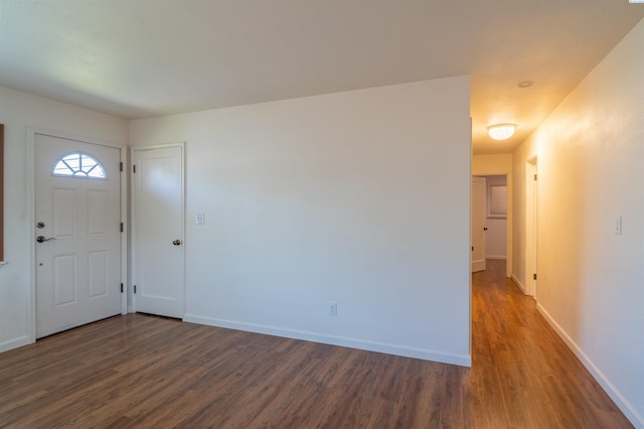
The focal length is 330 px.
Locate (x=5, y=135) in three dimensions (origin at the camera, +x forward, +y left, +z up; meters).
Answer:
(3.09, 2.93, 0.73)

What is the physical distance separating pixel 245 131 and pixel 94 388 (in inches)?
103

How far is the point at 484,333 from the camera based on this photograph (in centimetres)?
350

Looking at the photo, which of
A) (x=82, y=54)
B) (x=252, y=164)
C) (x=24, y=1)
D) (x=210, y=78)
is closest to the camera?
(x=24, y=1)

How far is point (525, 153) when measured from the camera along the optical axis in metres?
5.14

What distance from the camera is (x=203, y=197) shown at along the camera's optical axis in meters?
3.86

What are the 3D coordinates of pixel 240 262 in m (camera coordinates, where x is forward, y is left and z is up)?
(3.67, 0.89, -0.53)

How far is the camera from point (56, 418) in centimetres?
210

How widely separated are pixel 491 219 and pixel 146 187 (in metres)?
8.27

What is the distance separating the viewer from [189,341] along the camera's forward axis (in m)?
3.33

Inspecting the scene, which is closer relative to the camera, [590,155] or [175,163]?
[590,155]

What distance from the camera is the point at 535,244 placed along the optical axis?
16.3 feet

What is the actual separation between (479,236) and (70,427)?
22.9 feet

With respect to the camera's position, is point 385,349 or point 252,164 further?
point 252,164

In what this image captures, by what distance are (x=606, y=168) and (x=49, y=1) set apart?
372 cm

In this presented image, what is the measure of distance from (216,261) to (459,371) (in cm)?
266

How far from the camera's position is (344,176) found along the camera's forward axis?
320 cm

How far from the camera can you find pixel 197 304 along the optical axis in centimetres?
390

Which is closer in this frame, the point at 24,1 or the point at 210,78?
the point at 24,1

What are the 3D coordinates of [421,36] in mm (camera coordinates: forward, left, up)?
(2180, -647, 1160)

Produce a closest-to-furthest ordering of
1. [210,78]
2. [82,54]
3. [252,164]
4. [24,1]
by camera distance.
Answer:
[24,1], [82,54], [210,78], [252,164]

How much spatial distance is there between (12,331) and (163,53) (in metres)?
2.96

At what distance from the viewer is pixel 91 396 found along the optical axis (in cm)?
235
